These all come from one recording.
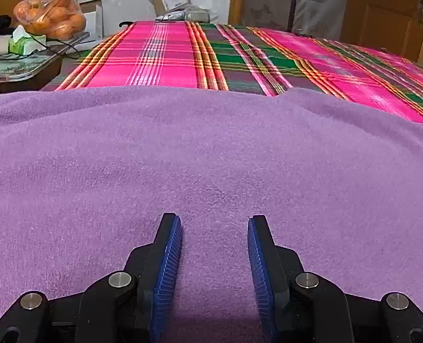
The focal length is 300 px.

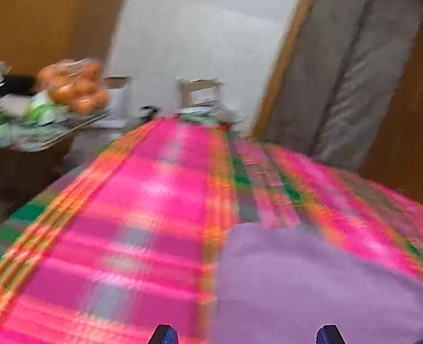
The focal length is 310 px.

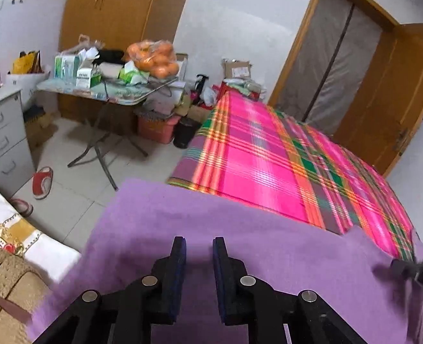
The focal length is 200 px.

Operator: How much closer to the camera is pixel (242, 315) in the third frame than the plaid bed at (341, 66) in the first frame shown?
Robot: 373 mm
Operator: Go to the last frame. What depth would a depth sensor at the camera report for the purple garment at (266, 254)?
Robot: about 136 mm
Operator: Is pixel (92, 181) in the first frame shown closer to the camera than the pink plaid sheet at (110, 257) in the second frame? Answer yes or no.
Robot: yes
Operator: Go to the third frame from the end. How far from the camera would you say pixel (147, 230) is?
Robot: about 123 mm
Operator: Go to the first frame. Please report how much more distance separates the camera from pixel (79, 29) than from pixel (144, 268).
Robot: about 924 mm
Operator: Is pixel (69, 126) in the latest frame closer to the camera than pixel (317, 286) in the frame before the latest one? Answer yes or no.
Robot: no
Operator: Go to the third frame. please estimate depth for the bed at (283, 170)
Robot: about 293 mm
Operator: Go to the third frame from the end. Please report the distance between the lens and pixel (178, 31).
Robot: about 531 mm
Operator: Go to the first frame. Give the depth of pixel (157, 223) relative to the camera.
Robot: about 127 mm
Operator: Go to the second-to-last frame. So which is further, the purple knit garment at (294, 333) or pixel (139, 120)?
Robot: pixel (139, 120)
